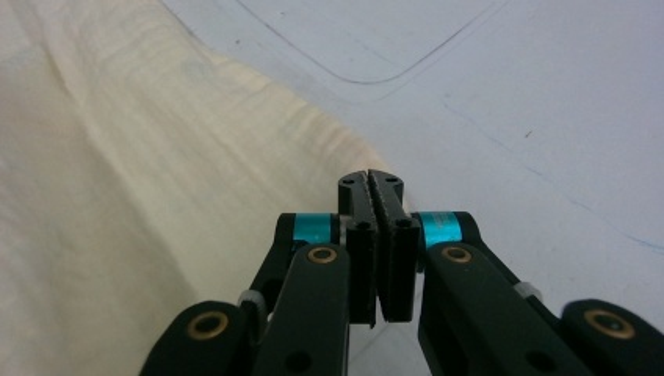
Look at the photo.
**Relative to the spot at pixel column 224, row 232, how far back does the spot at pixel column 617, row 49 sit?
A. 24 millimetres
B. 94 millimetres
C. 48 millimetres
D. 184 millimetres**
A. 24 millimetres

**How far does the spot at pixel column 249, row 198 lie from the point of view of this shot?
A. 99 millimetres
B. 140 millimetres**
B. 140 millimetres

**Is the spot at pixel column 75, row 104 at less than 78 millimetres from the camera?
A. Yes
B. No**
B. No

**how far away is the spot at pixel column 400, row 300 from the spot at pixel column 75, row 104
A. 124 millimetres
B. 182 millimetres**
B. 182 millimetres

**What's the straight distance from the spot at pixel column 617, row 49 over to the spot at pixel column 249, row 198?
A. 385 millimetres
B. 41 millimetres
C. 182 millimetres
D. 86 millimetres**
C. 182 millimetres

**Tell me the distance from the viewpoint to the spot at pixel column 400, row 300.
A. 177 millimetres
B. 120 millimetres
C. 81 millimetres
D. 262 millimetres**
C. 81 millimetres

